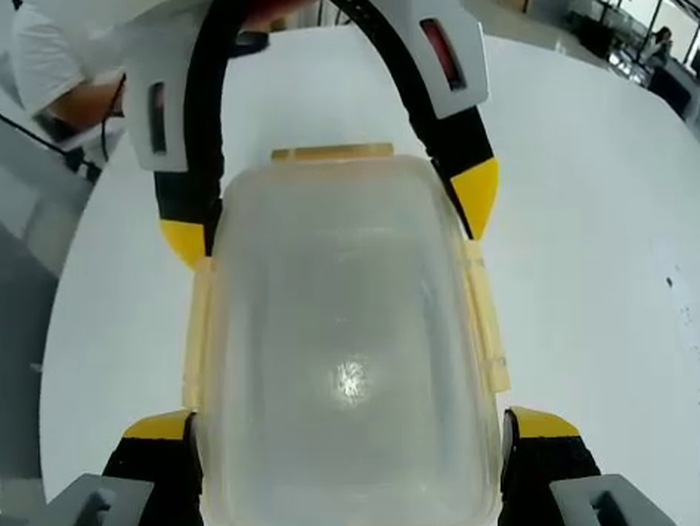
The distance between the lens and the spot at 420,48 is 73 mm.
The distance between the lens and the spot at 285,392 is 151 mm.
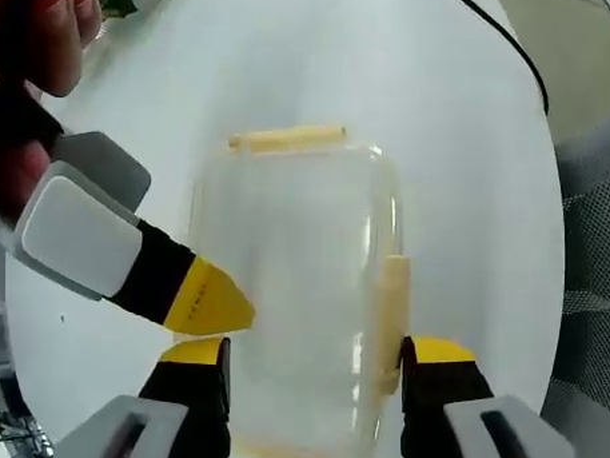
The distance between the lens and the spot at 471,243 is 168 mm.
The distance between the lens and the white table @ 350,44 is 217 mm.
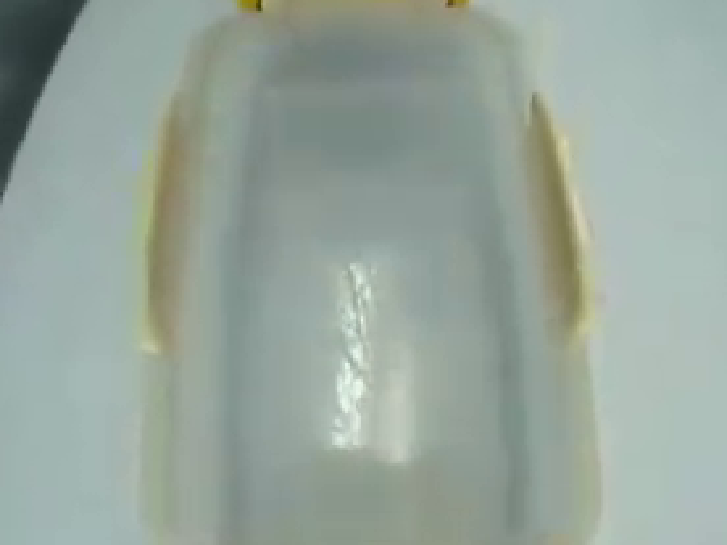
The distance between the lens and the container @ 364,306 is 174 mm.
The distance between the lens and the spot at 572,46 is 263 mm.
